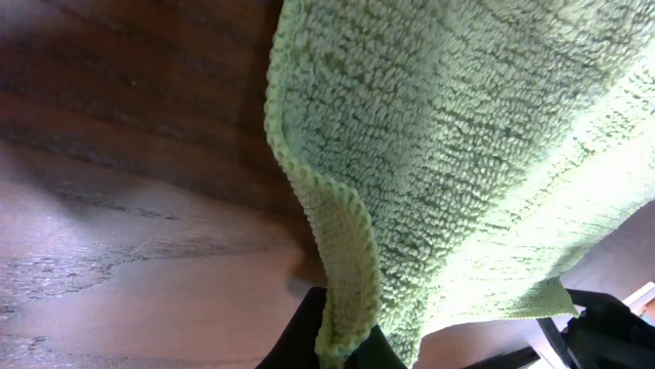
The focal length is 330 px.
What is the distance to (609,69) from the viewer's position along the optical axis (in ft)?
0.39

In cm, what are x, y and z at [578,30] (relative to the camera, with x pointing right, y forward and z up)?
(7.8, 10.3, 4.9)

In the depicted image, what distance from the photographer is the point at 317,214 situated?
0.281 feet

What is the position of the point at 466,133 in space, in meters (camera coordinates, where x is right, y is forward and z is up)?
(0.043, 0.106, 0.016)

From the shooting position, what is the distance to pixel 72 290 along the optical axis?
0.250 feet

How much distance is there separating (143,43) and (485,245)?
0.504 ft

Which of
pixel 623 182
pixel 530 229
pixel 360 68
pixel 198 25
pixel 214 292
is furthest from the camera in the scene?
pixel 623 182

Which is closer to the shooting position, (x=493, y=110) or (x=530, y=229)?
(x=493, y=110)

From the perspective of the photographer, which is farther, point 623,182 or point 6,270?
point 623,182

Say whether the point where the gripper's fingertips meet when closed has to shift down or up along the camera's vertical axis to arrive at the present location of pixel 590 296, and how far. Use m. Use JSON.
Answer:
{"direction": "down", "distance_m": 0.058}

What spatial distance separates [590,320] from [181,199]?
1.078 ft

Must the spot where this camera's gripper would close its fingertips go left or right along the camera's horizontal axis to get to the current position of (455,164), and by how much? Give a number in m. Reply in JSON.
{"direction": "right", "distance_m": 0.043}

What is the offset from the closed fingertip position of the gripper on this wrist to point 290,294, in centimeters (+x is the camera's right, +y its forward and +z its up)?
(-1.3, 2.4, -0.6)

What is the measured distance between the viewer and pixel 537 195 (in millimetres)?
154

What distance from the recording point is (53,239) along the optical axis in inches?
2.60

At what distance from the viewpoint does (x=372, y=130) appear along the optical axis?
8.7cm

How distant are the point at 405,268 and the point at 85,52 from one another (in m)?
0.11

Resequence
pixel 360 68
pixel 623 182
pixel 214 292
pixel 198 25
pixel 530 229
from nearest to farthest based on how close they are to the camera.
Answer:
pixel 198 25, pixel 360 68, pixel 214 292, pixel 530 229, pixel 623 182

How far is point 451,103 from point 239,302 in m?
0.09

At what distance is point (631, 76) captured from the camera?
128 mm

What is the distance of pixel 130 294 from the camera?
0.280ft

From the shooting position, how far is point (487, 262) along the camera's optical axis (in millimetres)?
167

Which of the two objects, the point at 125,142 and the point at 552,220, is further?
the point at 552,220

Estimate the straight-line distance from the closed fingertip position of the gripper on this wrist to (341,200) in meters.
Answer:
0.03

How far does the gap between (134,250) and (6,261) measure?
0.071 ft

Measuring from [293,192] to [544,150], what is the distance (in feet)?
0.35

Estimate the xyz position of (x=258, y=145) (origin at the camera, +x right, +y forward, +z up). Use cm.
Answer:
(-1.6, 7.2, 0.9)
